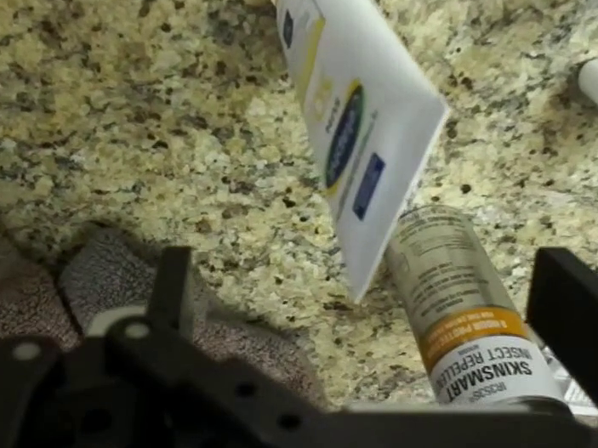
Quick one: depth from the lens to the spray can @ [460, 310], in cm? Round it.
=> Close to 31 centimeters.
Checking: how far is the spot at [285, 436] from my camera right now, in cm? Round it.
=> I'd estimate 8 centimeters.
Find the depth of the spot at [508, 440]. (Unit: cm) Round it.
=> Roughly 9 centimeters.
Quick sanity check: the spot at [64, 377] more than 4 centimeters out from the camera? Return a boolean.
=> true
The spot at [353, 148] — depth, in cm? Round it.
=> Somewhere near 17 centimeters.
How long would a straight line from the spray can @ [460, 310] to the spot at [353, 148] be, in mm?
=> It comes to 165 millimeters.
